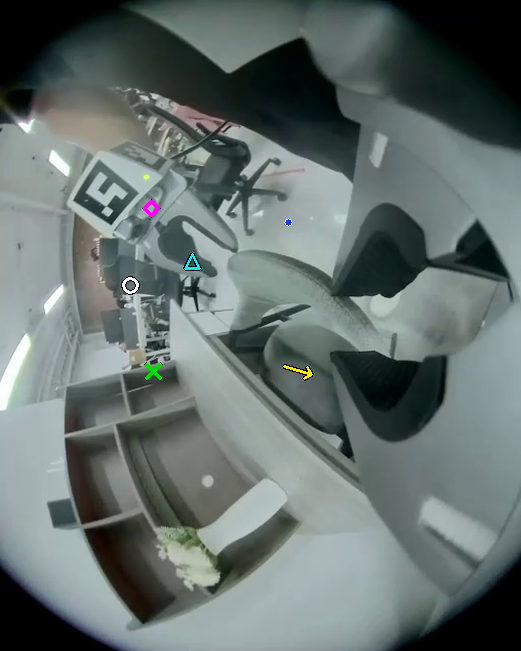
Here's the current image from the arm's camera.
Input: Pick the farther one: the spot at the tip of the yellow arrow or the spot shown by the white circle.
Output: spot shown by the white circle
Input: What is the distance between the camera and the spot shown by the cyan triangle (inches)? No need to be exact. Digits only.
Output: 8
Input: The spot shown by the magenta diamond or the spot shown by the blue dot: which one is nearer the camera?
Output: spot shown by the magenta diamond
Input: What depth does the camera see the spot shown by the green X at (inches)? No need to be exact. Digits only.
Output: 27
